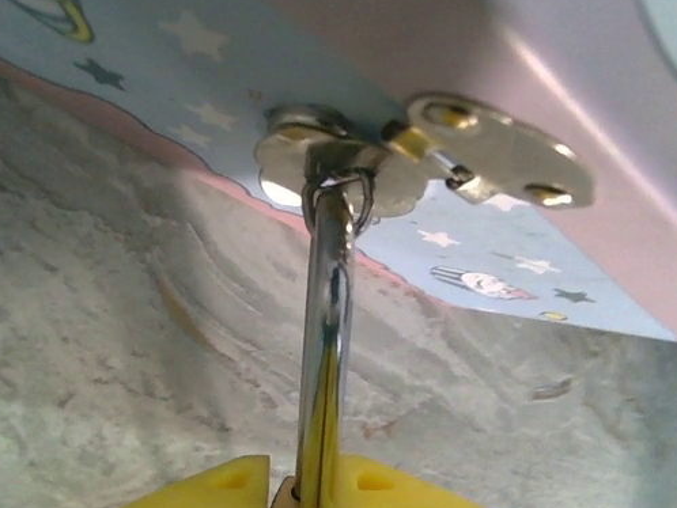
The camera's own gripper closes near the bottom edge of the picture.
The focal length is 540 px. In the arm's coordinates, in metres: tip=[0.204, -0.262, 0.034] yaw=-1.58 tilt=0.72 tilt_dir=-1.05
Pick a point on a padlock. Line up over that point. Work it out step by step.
Padlock: pixel (322, 368)
Going straight down, the gripper lands at: (234, 447)
Gap right in the image: about -0.014 m (measured parallel to the ground, though from here the point appears right of the landing spot)
Gap up in the image: about 0.029 m
Image right, in the arm's axes = (cos(yaw), sin(yaw)) = (cos(-1.58), sin(-1.58)) = (-0.009, -1.000)
Image up, in the arm's axes = (-sin(yaw), cos(yaw)) = (1.000, -0.009)
Move = gap right * image right + gap up * image up = -0.014 * (-0.009, -1.000) + 0.029 * (1.000, -0.009) = (0.029, 0.014) m
Goal = tip + move = (0.204, -0.262) + (0.029, 0.014) = (0.233, -0.248) m
Distance to move = sqrt(0.029^2 + 0.014^2) = 0.032 m
Lined up before moving (within 0.02 m)? 0.032 >= 0.02, so no
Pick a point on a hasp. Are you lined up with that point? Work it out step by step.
Hasp: pixel (317, 178)
Going straight down, the gripper lands at: (234, 447)
Gap right in the image: about -0.012 m (measured parallel to the ground, though from here the point appears right of the landing spot)
Gap up in the image: about 0.051 m
Image right, in the arm's axes = (cos(yaw), sin(yaw)) = (cos(-1.58), sin(-1.58)) = (-0.009, -1.000)
Image up, in the arm's axes = (-sin(yaw), cos(yaw)) = (1.000, -0.009)
Move = gap right * image right + gap up * image up = -0.012 * (-0.009, -1.000) + 0.051 * (1.000, -0.009) = (0.051, 0.012) m
Goal = tip + move = (0.204, -0.262) + (0.051, 0.012) = (0.255, -0.250) m
Distance to move = sqrt(0.051^2 + 0.012^2) = 0.052 m
Lined up (within 0.02 m)? 0.052 >= 0.02, so no
